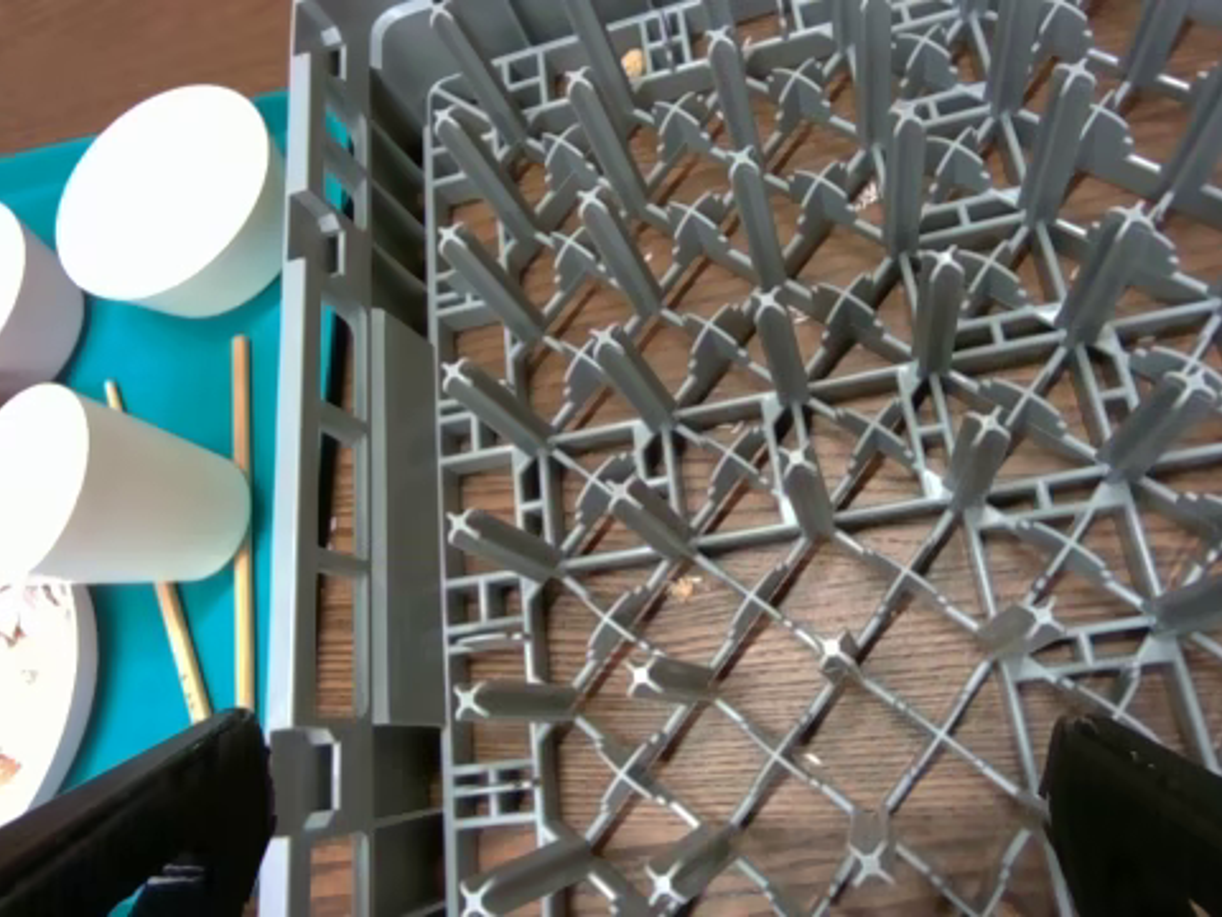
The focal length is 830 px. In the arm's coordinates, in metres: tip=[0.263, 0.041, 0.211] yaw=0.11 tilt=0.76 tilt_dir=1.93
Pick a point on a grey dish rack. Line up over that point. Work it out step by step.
Grey dish rack: at (940, 309)
Where the gripper would land: (798, 729)
Error right in the image ≈ 0.054 m
Error up in the image ≈ 0.127 m
Image right, in the arm's axes = (cos(yaw), sin(yaw)) = (cos(0.11), sin(0.11)) = (0.994, 0.110)
Image up, in the arm's axes = (-sin(yaw), cos(yaw)) = (-0.110, 0.994)
Move = error right × image right + error up × image up = 0.054 × (0.994, 0.110) + 0.127 × (-0.110, 0.994) = (0.040, 0.132) m
New position = tip + move = (0.263, 0.041) + (0.040, 0.132) = (0.303, 0.173) m
Distance to move = √(0.040² + 0.132²) = 0.138 m
Already lined up (within 0.02 m)? 0.138 ≥ 0.02, so no
